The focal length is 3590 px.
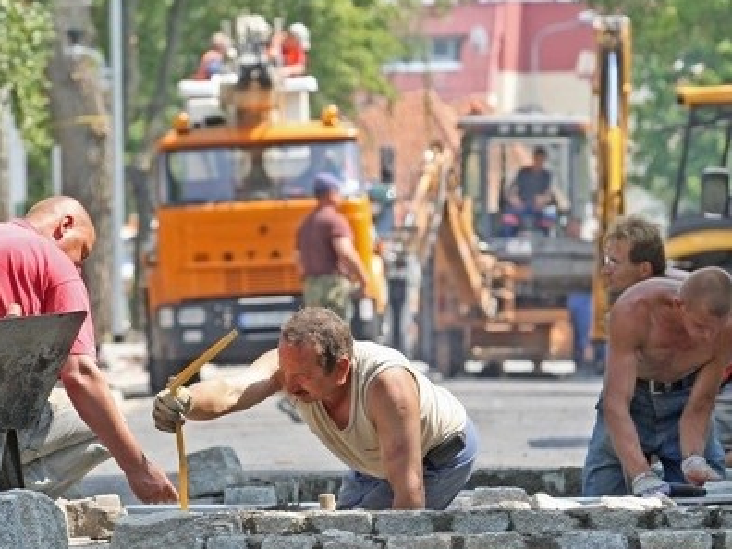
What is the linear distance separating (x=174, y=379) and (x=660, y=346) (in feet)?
11.0

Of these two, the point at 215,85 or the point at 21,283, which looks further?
the point at 215,85

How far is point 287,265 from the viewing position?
34086 millimetres

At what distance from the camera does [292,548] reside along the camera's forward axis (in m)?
12.4

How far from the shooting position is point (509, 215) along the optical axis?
138ft

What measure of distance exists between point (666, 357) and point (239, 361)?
20.2 m

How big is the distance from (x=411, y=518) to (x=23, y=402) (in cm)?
170

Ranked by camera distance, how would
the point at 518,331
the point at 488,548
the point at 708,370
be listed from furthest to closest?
the point at 518,331 → the point at 708,370 → the point at 488,548

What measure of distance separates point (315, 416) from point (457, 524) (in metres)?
0.72

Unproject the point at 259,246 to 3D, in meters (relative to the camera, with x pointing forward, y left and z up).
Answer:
(34.08, 1.01, 0.26)

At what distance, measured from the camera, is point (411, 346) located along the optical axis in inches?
1689

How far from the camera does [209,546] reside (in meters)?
12.6

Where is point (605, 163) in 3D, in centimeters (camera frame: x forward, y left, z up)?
(3534, -235, 109)

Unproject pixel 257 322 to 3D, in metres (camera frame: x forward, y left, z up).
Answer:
(34.05, 1.03, -0.46)

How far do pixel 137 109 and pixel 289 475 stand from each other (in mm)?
42457

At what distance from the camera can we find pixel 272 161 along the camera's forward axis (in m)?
33.9

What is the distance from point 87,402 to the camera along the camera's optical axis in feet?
44.8

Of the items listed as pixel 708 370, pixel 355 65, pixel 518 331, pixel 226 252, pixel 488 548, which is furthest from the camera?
pixel 355 65

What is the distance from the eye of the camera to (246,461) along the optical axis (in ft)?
68.9

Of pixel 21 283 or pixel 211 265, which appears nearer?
pixel 21 283

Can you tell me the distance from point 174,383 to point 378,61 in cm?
5035

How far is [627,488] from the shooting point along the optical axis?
14617mm

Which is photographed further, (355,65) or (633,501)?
(355,65)
